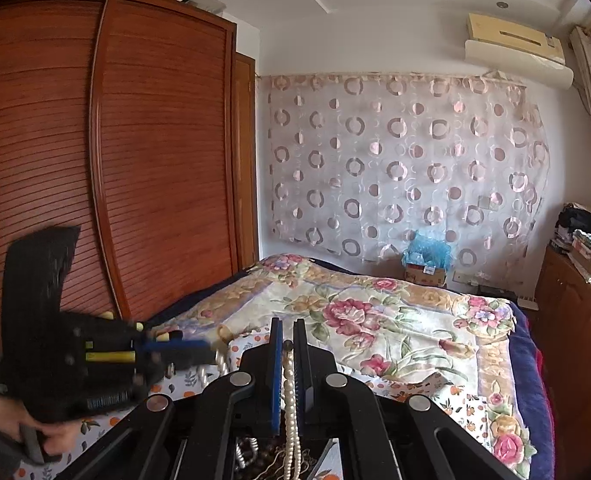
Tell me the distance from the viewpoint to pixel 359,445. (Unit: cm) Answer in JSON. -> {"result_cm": 4.9}
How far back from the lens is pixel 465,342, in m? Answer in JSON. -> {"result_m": 0.846}
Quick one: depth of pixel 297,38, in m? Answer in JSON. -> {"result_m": 1.840}
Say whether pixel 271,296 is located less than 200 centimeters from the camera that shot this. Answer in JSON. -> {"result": true}
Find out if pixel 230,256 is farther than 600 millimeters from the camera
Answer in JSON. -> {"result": true}
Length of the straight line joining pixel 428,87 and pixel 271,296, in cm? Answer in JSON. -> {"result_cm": 174.1}
